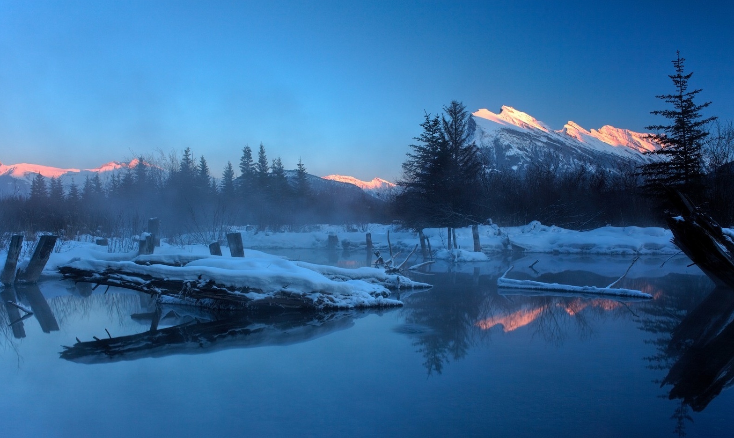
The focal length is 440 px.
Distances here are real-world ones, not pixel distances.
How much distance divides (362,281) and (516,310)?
315cm

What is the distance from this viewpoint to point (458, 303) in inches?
349

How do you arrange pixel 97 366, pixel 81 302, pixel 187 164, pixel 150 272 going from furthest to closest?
1. pixel 187 164
2. pixel 81 302
3. pixel 150 272
4. pixel 97 366

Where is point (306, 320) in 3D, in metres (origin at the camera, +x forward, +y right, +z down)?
(7.43, -1.03, 1.72)

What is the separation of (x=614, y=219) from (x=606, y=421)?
128ft

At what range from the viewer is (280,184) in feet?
175

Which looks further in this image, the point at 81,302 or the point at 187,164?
the point at 187,164

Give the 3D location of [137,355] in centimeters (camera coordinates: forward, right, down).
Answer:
(535, -280, 167)

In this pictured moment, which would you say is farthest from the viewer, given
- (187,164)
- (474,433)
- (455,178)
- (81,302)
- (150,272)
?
(187,164)

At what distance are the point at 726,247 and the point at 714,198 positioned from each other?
27785 millimetres

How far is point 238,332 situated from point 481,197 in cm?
2534

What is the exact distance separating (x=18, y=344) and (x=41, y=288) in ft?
21.7

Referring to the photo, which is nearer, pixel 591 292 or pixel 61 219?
pixel 591 292

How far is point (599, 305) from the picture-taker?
28.2 feet

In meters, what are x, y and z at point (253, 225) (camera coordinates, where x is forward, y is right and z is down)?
(43.28, -11.22, 0.67)

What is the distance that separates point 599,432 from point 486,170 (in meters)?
45.9

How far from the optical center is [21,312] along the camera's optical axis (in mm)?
8065

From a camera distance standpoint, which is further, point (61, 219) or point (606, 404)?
point (61, 219)

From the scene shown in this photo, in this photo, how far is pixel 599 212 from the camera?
117 ft

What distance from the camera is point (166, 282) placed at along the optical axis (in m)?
7.30

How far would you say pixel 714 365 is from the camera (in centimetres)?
484

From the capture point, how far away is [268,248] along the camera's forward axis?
96.4ft

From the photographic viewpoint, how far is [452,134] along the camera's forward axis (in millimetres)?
28690
